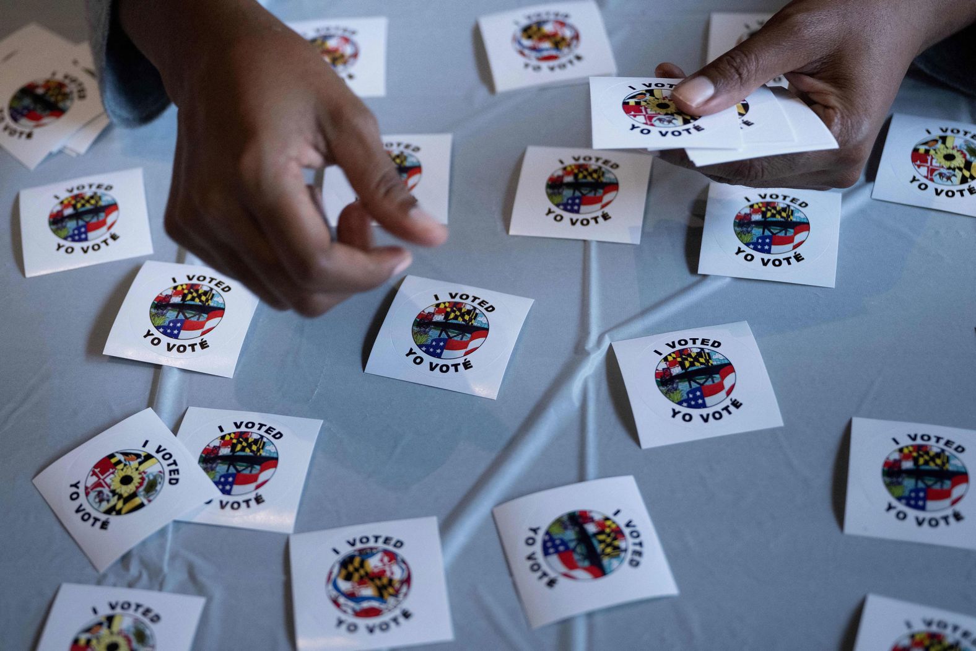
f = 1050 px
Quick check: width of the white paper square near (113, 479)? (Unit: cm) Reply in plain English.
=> I'd put it at 6.0 cm.
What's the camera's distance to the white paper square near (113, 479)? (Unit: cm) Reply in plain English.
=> About 43.5 cm from the camera.
